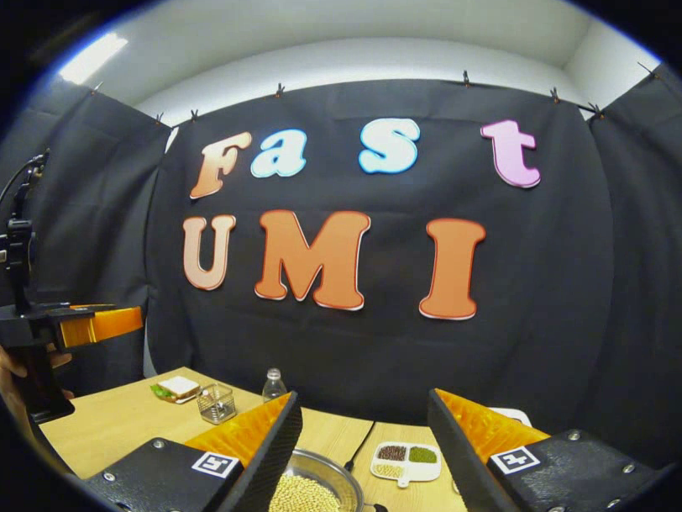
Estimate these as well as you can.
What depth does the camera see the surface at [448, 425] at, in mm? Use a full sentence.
The surface at [448, 425] appears at a camera distance of 82 mm.
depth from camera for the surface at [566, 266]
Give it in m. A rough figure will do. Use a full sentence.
Seen from the camera, the surface at [566, 266] lies at a depth of 0.55 m.
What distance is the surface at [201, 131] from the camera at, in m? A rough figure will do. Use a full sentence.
Seen from the camera, the surface at [201, 131] lies at a depth of 0.92 m.
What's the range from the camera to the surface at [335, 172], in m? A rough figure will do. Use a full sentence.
Along the camera's viewing axis, the surface at [335, 172] is 0.74 m out.
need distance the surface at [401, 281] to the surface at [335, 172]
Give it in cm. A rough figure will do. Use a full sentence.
The 3D distance between the surface at [401, 281] and the surface at [335, 172] comes to 38 cm.
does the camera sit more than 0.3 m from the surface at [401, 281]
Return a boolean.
true
